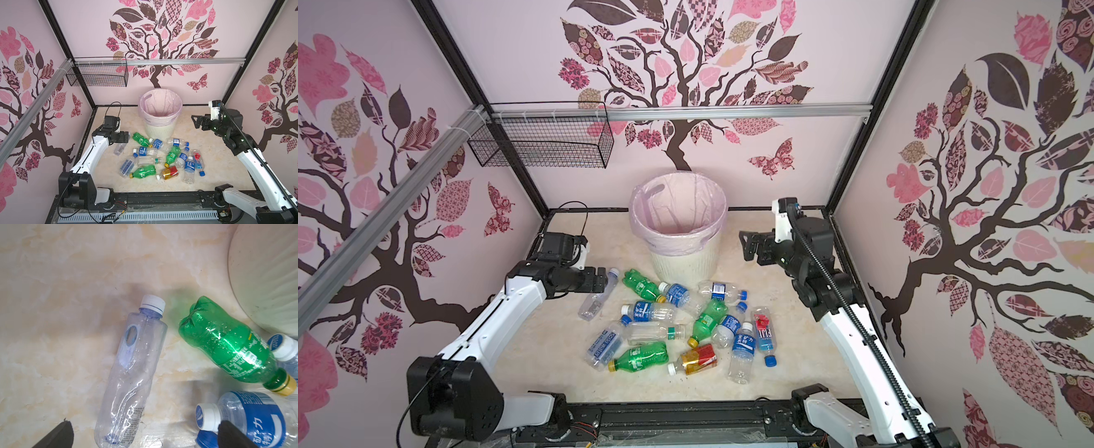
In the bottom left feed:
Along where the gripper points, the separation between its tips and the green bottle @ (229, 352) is 9.8 centimetres.
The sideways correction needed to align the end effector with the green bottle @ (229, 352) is 10.4 centimetres right.
